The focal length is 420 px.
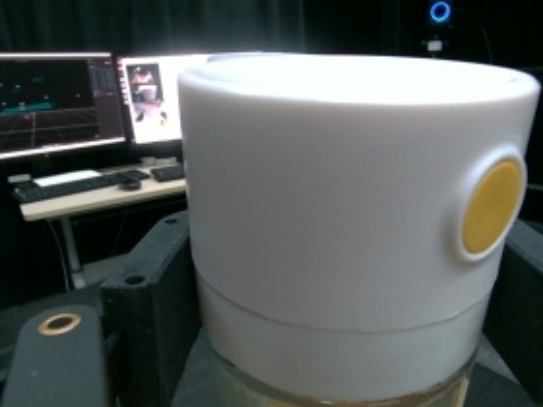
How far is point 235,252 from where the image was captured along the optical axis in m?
0.064

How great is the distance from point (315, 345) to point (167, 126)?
1.834 metres

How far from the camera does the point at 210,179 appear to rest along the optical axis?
0.064 metres

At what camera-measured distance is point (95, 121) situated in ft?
5.459

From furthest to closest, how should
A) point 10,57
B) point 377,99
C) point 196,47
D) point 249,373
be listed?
point 196,47 → point 10,57 → point 249,373 → point 377,99

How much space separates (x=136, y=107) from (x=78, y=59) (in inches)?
10.27

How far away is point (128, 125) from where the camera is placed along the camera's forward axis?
1732mm

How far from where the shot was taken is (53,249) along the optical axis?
1.796 metres

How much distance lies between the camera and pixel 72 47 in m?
1.757

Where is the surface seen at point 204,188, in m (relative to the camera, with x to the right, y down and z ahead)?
(-0.010, -0.002, 0.066)

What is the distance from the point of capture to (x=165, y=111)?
1789mm

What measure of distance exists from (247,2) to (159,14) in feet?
1.401

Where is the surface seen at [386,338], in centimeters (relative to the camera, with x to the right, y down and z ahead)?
(1.7, 2.0, 6.2)

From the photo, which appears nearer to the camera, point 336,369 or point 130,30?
point 336,369

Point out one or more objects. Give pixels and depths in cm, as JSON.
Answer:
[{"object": "desk", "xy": [111, 200], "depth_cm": 134.4}, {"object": "jar", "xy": [351, 243], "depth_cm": 5.6}]

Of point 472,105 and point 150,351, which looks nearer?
point 472,105

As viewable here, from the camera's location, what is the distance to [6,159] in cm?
153.7

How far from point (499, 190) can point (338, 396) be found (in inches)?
1.58
